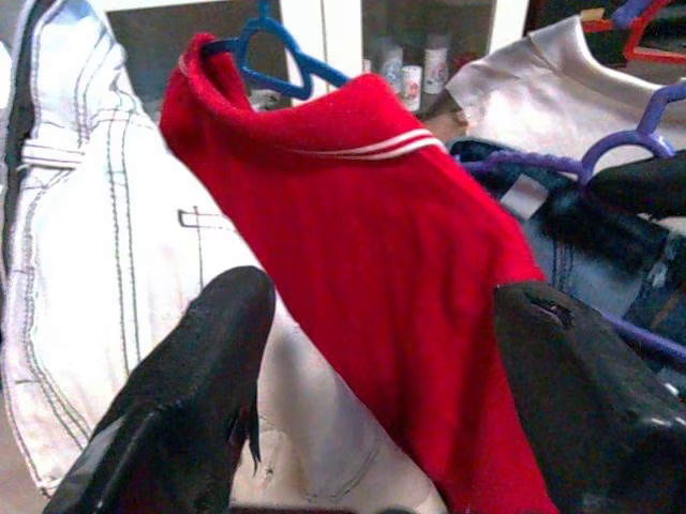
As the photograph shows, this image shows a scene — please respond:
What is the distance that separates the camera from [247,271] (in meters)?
0.097

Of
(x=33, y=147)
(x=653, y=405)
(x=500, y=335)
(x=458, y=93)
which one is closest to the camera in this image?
(x=653, y=405)

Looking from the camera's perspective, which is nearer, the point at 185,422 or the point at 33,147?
the point at 185,422

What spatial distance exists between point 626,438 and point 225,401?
5.9cm

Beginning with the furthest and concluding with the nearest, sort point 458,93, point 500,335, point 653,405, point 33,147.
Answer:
1. point 458,93
2. point 33,147
3. point 500,335
4. point 653,405

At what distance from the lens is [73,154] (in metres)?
0.193

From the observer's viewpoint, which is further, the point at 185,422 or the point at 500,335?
the point at 500,335

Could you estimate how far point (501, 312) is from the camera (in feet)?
0.301

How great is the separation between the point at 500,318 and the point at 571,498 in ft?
0.115

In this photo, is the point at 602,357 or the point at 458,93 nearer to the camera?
the point at 602,357

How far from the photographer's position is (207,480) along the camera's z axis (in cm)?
6.8

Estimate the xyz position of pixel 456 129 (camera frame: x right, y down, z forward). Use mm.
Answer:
(115, -134, 459)

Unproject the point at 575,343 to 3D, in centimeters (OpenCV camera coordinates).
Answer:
(3.7, 1.4, 7.0)

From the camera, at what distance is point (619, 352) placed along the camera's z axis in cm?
6.8

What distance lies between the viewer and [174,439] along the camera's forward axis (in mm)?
60

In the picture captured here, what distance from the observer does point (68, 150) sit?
0.635ft

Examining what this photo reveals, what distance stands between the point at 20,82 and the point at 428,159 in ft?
0.623

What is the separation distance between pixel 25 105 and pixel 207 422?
21.0 centimetres

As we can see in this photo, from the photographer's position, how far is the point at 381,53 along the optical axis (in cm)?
76.9

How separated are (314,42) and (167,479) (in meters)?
0.713

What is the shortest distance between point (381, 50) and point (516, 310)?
2.547 ft

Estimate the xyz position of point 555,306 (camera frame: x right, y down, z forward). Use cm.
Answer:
(3.8, 0.9, 8.0)

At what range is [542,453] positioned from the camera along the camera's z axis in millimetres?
76
